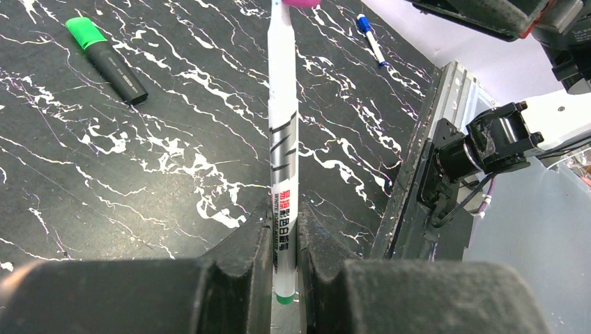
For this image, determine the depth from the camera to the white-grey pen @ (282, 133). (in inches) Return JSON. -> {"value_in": 3.9}
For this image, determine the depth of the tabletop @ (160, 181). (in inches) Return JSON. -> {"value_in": 12.3}
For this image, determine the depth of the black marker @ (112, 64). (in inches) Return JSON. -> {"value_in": 12.6}
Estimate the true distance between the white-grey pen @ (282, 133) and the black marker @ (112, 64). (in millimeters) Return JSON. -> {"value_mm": 308}
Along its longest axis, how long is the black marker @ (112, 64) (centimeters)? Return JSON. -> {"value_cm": 11.3}
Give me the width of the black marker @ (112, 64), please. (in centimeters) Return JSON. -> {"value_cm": 2.8}
